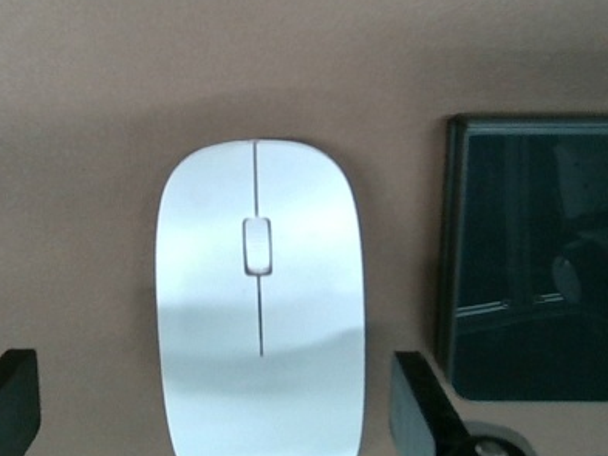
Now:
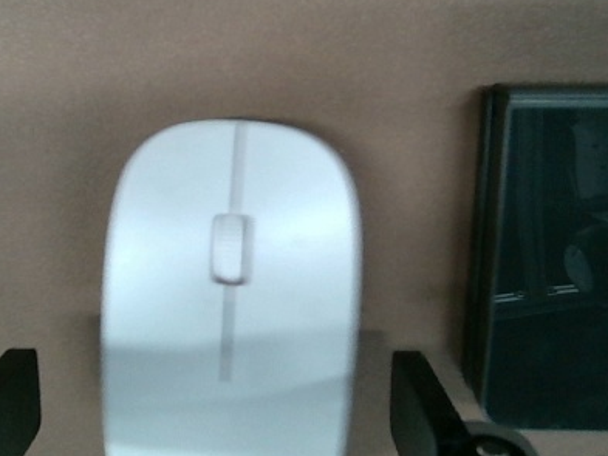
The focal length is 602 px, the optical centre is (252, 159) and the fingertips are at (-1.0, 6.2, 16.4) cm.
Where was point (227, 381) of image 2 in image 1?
[260, 357]
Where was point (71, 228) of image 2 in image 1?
[112, 233]
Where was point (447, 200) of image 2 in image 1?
[420, 210]
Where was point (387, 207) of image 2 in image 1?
[371, 215]
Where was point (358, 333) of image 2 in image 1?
[364, 318]
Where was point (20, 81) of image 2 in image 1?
[62, 111]
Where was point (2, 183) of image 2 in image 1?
[46, 196]
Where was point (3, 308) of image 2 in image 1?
[45, 303]
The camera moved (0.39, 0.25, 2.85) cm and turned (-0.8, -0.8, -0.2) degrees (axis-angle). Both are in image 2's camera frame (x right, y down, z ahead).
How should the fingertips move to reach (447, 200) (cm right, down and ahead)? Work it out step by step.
Same point in image 1: (420, 210)
Lens distortion: small
Without the rotation = (420, 210) rotated by (0.8, 0.8, 0.2) degrees = (429, 202)
Disparity in x = 429 - 447 = -18 px
Pixels from centre = 429 - 252 = 177 px
Depth = (focal length * move right - pixels from centre * move ahead) / disparity = (602 * 0.39 - 177 * 2.85) / (-18) = (234.78 - 504.45) / (-18) = -269.67 / (-18) = 15.0 cm
Right of the camera = (x - centre x) * depth / focal length = (447 - 252) * 15.0 / 602 = 4.9 cm
Down from the camera = (y - centre y) * depth / focal length = (200 - 159) * 15.0 / 602 = 1.0 cm
From the fingertips = (right, down, depth) - fingertips = (4.9, 1.0, 15.0) - (-1.0, 6.2, 16.4) = (5.9, -5.2, -1.4) cm
Would closing now pinch that exact spot? no
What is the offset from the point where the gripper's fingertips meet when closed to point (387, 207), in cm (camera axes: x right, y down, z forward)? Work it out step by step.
Same point in image 1: (371, 215)
Lens distortion: small
Without the rotation = (371, 215) rotated by (0.8, 0.8, 0.2) degrees = (379, 207)
Disparity in x = 379 - 387 = -8 px, too small to triangulate
Depth ≈ 14.7 cm
Right of the camera = (x - centre x) * depth / focal length = (387 - 252) * 14.7 / 602 = 3.3 cm
Down from the camera = (y - centre y) * depth / focal length = (207 - 159) * 14.7 / 602 = 1.2 cm
From the fingertips = (right, down, depth) - fingertips = (3.3, 1.2, 14.7) - (-1.0, 6.2, 16.4) = (4.3, -5.0, -1.7) cm
Would closing now pinch that exact spot? no
